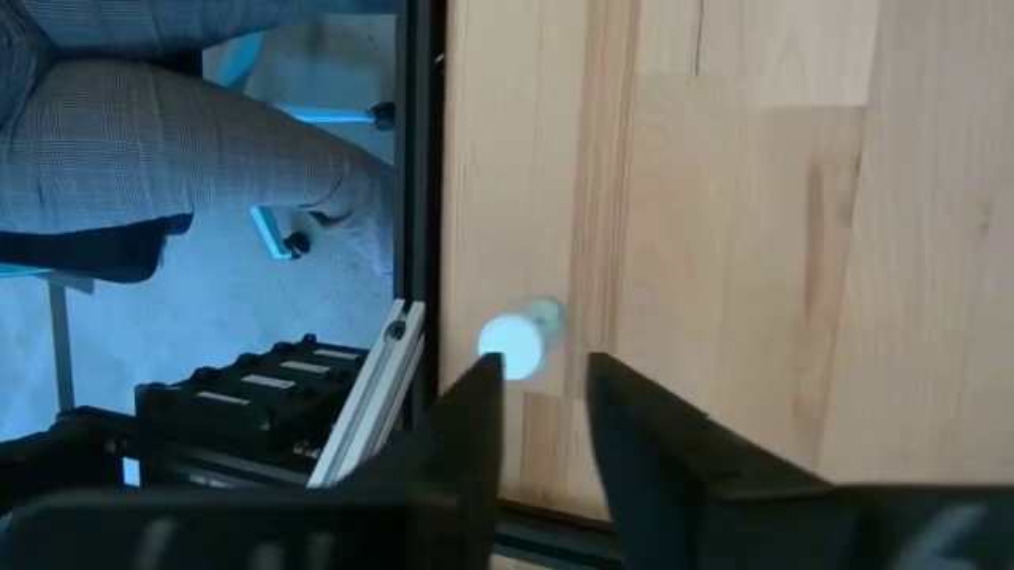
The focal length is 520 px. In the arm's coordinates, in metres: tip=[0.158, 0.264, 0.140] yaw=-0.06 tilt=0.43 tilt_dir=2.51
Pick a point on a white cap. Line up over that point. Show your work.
White cap: at (512, 334)
Where the gripper would land: (640, 282)
Gap right in the image ≈ -0.041 m
Gap up in the image ≈ -0.014 m
Image right, in the arm's axes = (cos(yaw), sin(yaw)) = (cos(-0.06), sin(-0.06)) = (0.998, -0.060)
Image up, in the arm's axes = (-sin(yaw), cos(yaw)) = (0.060, 0.998)
Move = gap right · image right + gap up · image up = -0.041 · (0.998, -0.060) + (-0.014) · (0.060, 0.998) = (-0.042, -0.012) m
New position = tip + move = (0.158, 0.264) + (-0.042, -0.012) = (0.116, 0.252) m
Length of the move = √((-0.042)² + (-0.012)²) = 0.044 m
Lined up before moving (within 0.02 m)? 0.044 ≥ 0.02, so no
